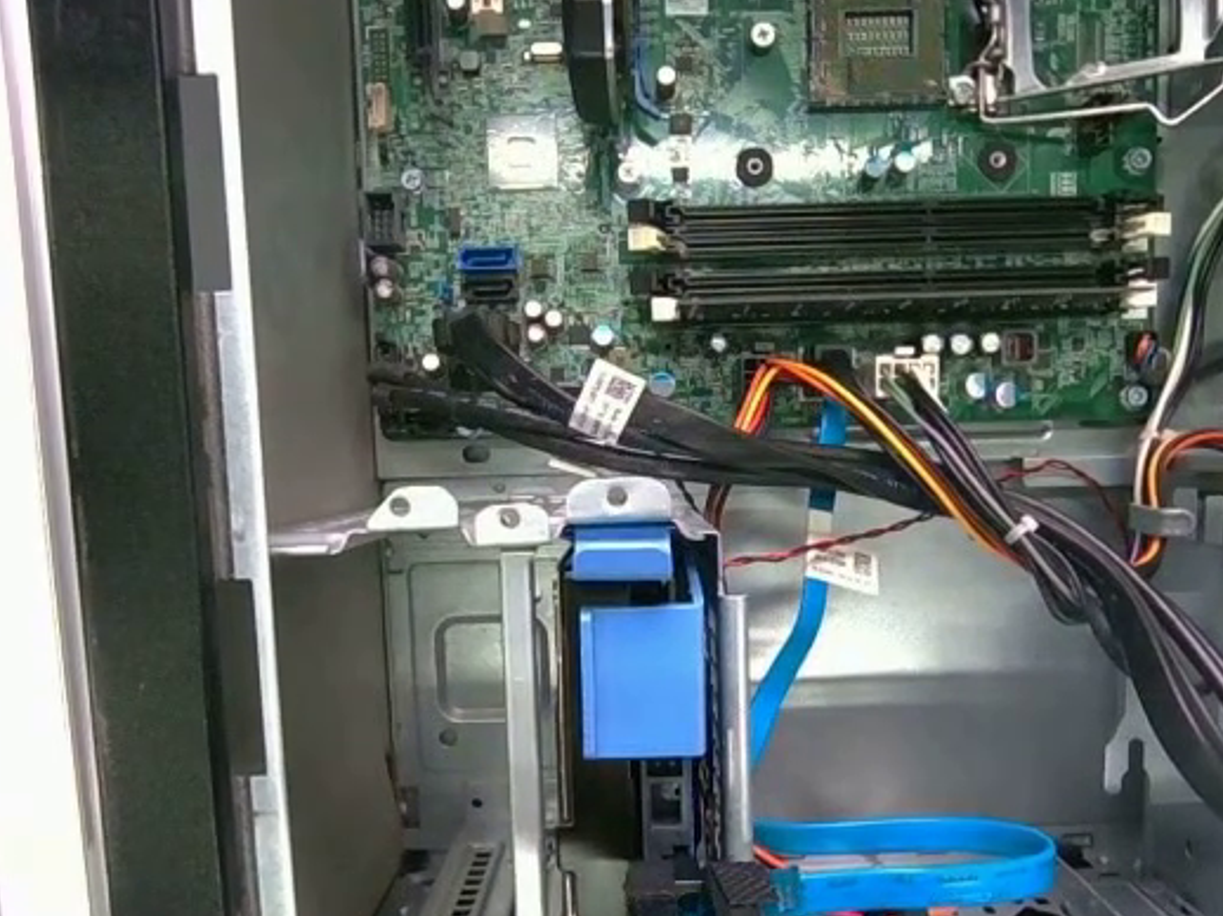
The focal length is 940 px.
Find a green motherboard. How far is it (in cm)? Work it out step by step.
Pixel: (787, 114)
Opposite edges: (364, 194), (1153, 194)
Size in the image = 1153 − 364 = 789 px
Actual size ≈ 23.8 cm
Depth = focal length × actual size / size in the image = 940 × 23.8 / 789 = 28.4 cm
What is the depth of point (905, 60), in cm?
28.4
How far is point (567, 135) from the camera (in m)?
0.287
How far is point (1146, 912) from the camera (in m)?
0.286
